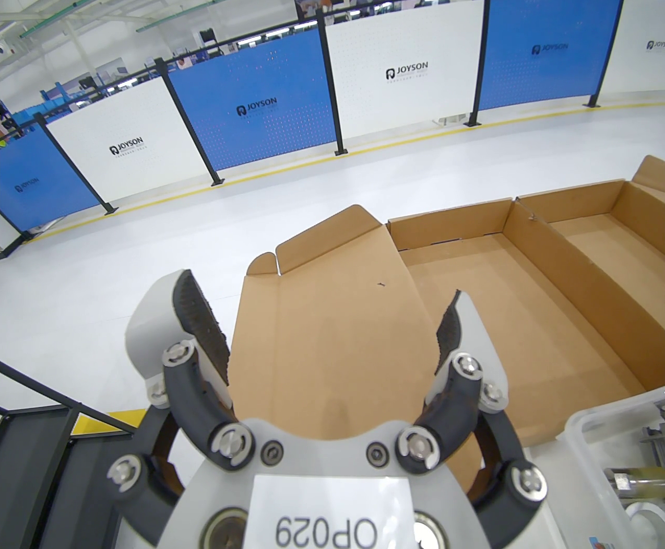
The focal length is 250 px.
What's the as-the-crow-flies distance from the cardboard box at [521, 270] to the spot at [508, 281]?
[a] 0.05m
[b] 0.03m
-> b
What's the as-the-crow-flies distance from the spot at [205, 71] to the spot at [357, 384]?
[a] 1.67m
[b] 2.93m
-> b
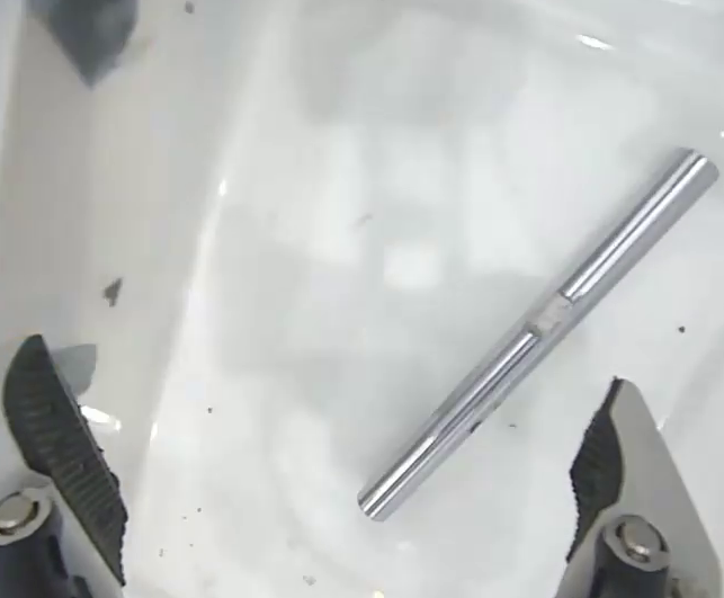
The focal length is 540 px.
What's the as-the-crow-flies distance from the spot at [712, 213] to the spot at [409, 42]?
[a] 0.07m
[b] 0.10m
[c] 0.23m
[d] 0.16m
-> b
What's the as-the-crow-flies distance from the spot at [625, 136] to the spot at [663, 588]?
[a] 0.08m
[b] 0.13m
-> b
